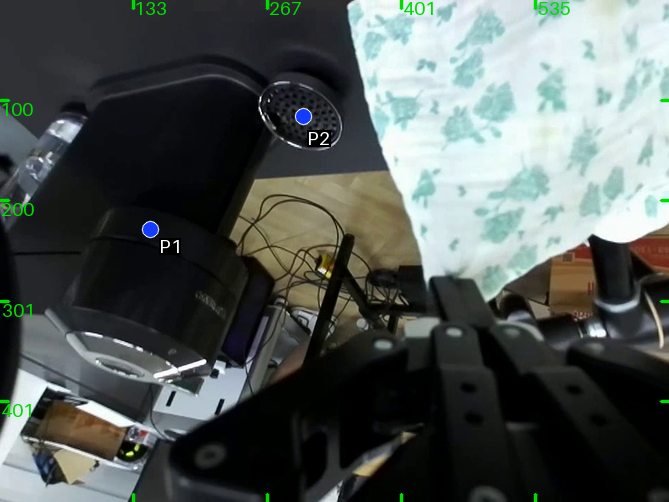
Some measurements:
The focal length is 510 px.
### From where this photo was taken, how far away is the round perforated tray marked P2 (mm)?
535

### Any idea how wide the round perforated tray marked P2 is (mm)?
91

